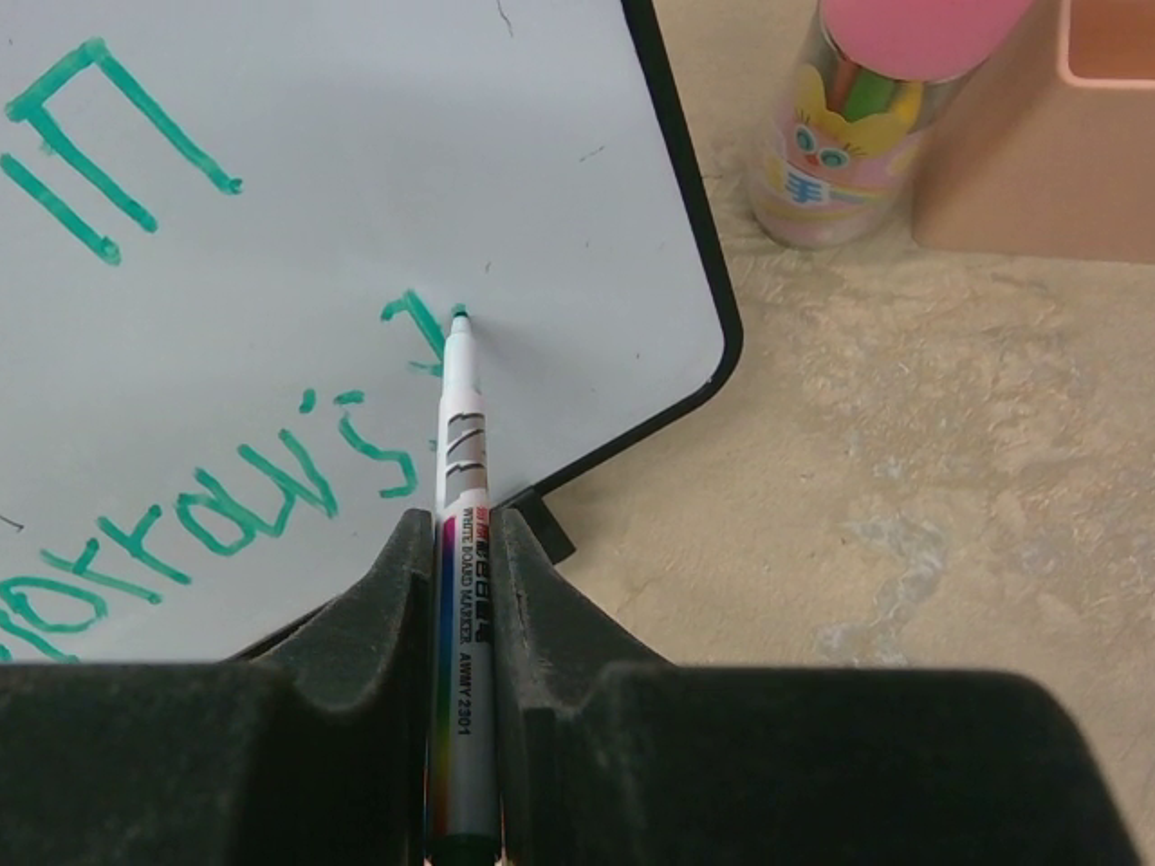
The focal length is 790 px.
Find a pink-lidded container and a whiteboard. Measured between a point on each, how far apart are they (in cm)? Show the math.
Pink-lidded container: pixel (890, 53), depth ≈ 17.1 cm
Whiteboard: pixel (100, 233), depth ≈ 16.2 cm
Gap in the image plane ≈ 17.5 cm
Depth gap = 17.1 − 16.2 = 0.9 cm
Straight-line distance = √(gap in the image plane² + depth gap²) = √(17.5² + 0.9²) = 17.5 cm
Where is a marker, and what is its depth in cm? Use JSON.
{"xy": [461, 735], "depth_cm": 9.7}
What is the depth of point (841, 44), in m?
0.18
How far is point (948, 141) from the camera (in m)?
0.23
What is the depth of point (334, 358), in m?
0.20
